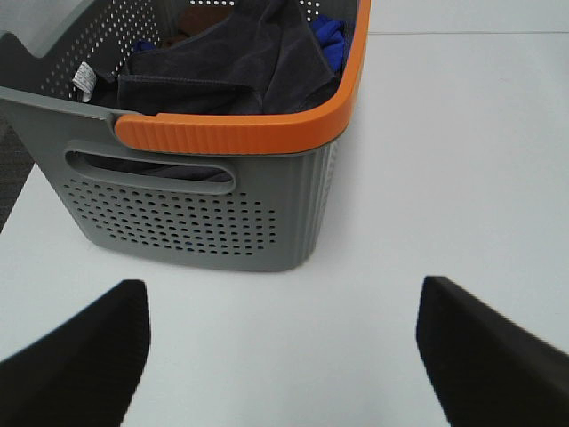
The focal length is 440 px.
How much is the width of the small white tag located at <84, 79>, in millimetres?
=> Best guess: 23 millimetres.
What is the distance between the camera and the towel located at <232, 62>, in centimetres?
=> Close to 53.8 centimetres.
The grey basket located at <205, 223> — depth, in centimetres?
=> Close to 34.8 centimetres.
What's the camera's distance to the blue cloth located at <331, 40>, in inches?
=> Around 20.3 inches.
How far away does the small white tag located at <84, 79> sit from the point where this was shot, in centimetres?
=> 40.8 centimetres, roughly.
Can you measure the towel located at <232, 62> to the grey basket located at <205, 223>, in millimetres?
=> Best guess: 264 millimetres.
